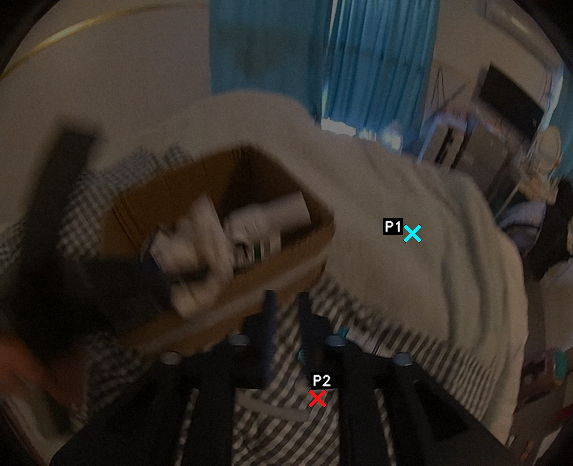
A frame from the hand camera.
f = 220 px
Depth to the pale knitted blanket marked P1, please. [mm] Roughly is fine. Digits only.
418
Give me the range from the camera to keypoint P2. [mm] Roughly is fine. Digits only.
244
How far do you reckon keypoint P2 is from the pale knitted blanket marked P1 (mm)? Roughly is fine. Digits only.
369
